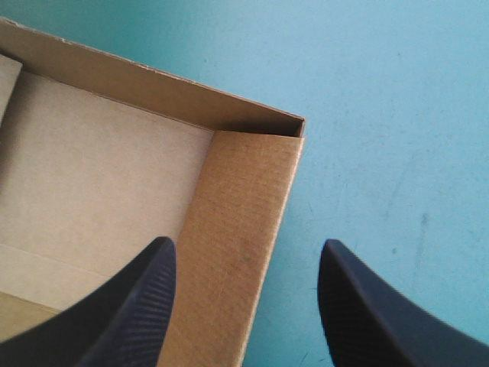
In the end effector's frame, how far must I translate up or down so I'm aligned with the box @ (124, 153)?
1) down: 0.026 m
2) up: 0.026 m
1

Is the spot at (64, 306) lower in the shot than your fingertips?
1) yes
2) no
1

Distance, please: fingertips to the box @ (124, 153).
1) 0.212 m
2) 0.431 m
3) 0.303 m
1

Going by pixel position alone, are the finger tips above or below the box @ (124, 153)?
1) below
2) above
1

